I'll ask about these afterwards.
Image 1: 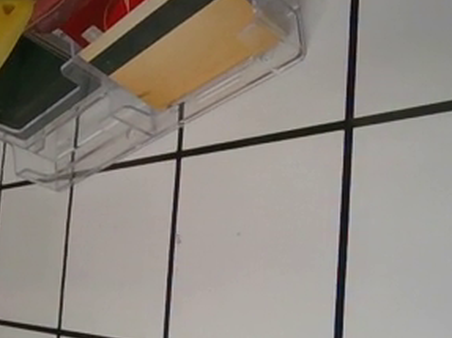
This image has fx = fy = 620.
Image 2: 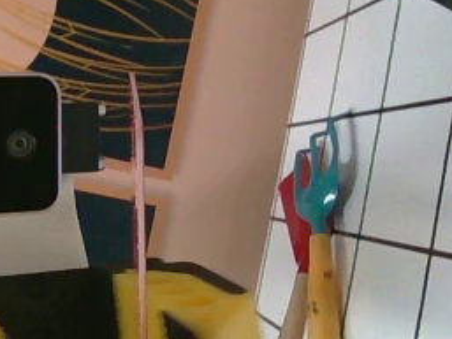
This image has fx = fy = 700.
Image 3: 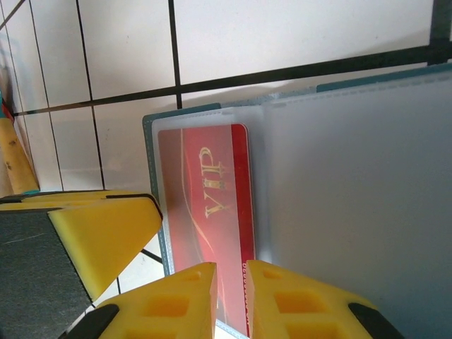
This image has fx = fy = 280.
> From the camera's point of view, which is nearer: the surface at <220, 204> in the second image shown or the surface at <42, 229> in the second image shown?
the surface at <42, 229> in the second image shown
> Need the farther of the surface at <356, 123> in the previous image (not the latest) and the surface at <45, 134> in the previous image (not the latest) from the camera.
the surface at <356, 123> in the previous image (not the latest)
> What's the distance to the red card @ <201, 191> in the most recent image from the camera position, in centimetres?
11.5 cm
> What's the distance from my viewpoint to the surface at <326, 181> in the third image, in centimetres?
8.0 cm
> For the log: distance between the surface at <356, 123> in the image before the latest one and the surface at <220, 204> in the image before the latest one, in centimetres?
24.6 cm
